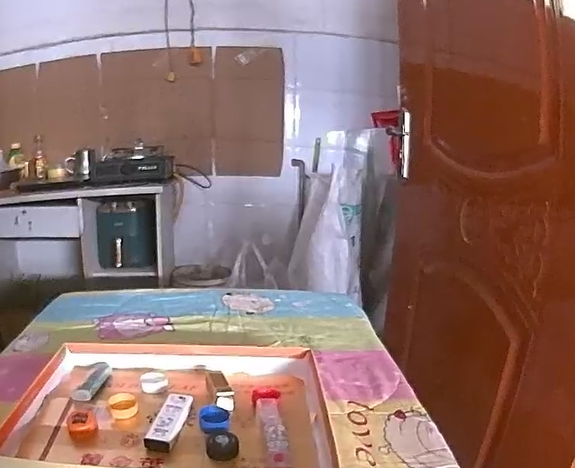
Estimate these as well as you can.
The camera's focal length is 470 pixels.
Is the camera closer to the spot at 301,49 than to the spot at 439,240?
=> Nope
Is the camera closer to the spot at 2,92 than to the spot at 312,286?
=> Nope
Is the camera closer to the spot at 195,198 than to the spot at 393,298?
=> Nope
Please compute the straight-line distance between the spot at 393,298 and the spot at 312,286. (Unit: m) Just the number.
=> 0.45
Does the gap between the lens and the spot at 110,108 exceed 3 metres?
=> Nope
